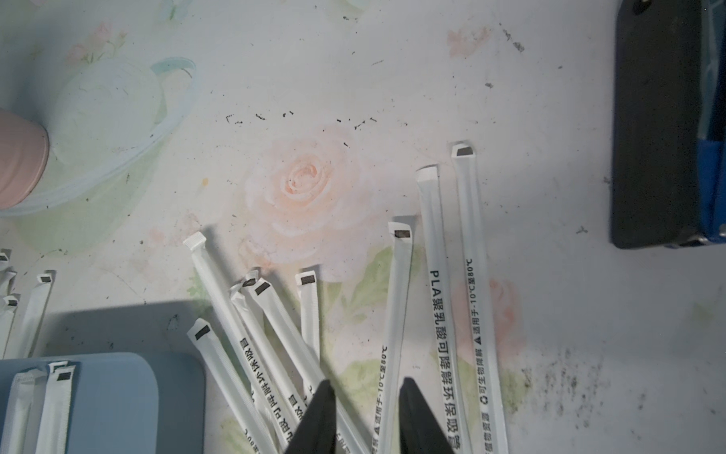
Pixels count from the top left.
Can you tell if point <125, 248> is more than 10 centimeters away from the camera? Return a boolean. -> true
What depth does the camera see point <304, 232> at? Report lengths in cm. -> 20.1 centimeters
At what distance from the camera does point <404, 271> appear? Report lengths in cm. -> 17.9 centimeters
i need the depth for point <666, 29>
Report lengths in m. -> 0.154 meters
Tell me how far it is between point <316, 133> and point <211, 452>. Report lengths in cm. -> 22.6 centimeters
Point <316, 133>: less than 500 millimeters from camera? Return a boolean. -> true
